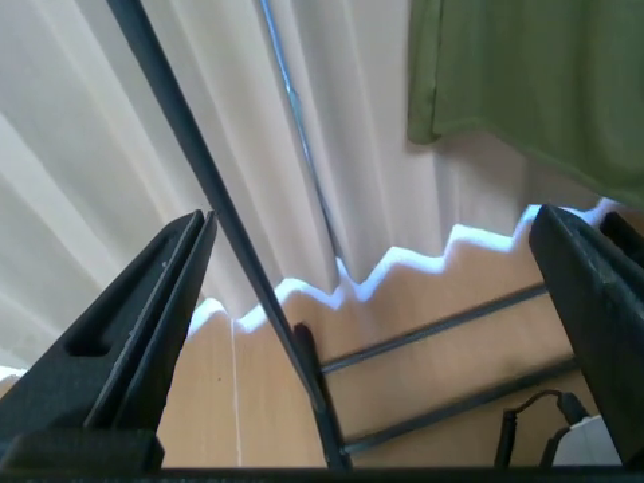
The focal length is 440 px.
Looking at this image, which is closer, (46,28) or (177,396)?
(46,28)

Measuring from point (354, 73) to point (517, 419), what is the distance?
63.8cm

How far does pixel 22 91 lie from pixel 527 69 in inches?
23.60

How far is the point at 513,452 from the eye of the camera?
714 millimetres

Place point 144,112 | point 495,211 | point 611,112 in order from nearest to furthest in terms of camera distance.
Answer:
point 611,112 < point 144,112 < point 495,211

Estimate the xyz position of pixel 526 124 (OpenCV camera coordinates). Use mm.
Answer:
(238, -137, 498)

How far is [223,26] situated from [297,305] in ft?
2.01

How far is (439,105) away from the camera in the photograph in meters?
0.53

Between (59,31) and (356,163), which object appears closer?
(59,31)

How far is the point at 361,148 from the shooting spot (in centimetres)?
69.3

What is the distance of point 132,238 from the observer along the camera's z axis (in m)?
0.76

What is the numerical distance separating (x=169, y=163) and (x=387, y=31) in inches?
14.28

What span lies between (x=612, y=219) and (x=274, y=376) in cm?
80.9

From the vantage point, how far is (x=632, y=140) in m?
0.44

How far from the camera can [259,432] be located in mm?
831

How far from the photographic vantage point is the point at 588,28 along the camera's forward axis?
388 millimetres

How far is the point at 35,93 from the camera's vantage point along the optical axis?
0.56 metres

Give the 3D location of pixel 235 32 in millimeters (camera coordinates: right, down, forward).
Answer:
(-103, -249, 522)

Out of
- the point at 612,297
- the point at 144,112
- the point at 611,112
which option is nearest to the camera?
the point at 612,297

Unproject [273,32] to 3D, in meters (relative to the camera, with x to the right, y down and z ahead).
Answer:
(-0.059, -0.254, 0.531)

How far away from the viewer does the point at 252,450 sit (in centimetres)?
81.4

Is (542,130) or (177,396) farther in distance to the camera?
(177,396)

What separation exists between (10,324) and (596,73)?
1075 mm
